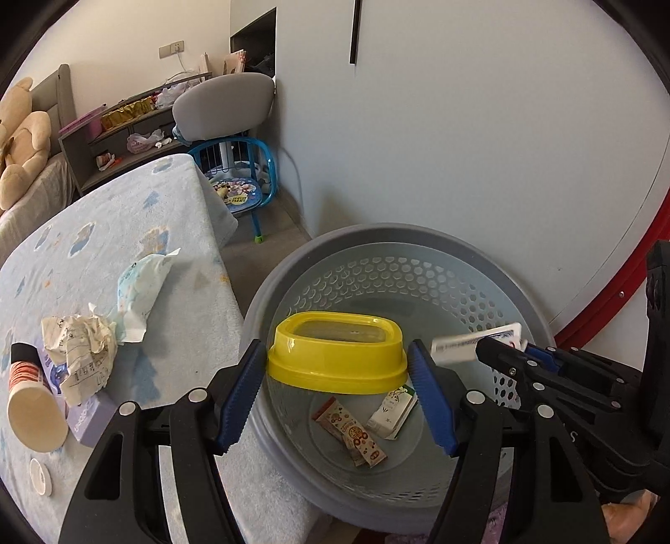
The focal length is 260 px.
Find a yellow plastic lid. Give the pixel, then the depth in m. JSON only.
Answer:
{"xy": [337, 351], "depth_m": 0.099}

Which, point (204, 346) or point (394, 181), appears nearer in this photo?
point (204, 346)

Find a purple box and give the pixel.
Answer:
[90,418]

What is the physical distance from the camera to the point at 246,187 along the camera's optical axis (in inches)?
32.72

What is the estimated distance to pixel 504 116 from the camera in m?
0.201

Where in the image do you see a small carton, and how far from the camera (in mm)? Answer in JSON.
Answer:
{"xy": [391, 414], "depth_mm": 340}

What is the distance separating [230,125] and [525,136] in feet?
2.833

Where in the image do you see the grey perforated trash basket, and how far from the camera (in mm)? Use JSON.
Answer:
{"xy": [377, 247], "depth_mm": 258}

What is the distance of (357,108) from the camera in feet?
1.374

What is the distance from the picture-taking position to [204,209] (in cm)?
30.2

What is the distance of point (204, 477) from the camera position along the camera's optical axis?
0.141ft

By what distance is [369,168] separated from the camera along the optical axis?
0.475 metres

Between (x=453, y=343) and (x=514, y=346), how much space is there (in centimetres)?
4.7

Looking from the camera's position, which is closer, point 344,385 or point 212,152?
point 344,385

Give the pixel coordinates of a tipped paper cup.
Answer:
(35, 401)

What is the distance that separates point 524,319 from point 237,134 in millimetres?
1013

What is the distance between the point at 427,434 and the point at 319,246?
331 mm

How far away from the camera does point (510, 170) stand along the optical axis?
0.753ft

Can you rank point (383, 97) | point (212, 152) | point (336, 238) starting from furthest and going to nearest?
point (212, 152) > point (383, 97) > point (336, 238)

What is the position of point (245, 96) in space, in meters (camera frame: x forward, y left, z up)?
(0.636, 0.299, 0.620)

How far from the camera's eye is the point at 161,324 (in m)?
0.188

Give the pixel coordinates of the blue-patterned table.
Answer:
(104, 234)

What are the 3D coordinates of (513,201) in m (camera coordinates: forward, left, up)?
(0.244, -0.212, 0.101)
